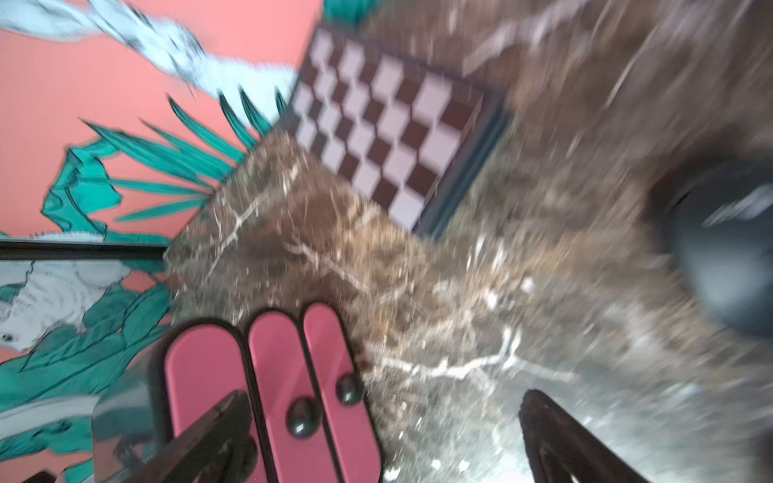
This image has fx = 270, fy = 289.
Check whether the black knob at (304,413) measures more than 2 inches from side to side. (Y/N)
N
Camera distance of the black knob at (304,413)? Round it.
Estimated at 0.21 meters.
